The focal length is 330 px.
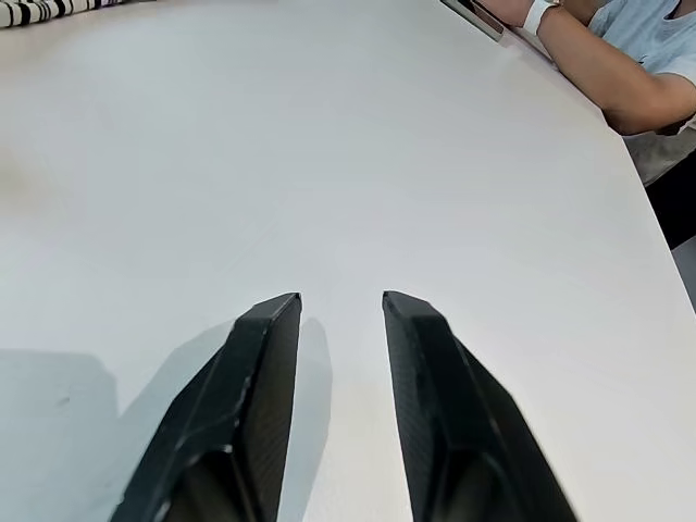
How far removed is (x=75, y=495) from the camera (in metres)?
0.076

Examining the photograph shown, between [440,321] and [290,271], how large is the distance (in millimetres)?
73

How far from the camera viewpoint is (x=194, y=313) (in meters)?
0.109

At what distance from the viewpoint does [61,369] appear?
8.7 centimetres

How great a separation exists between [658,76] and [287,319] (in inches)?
27.95

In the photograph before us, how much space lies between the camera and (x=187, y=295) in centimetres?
11.1

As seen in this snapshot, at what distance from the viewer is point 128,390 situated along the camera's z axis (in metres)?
0.091

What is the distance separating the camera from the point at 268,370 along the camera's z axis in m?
0.069

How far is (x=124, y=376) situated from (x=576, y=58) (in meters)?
0.687

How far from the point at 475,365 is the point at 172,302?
0.306ft

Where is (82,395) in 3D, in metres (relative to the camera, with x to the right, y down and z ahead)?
(-0.069, 0.030, 0.086)

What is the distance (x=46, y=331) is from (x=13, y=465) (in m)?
0.034

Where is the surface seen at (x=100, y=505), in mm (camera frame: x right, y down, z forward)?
(-58, 53, 77)

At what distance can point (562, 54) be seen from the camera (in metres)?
0.512

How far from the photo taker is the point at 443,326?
7.2 cm

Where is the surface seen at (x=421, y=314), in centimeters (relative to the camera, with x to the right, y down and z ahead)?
(1.7, 0.8, 7.7)

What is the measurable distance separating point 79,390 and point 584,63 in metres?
0.694

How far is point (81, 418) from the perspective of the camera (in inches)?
3.29
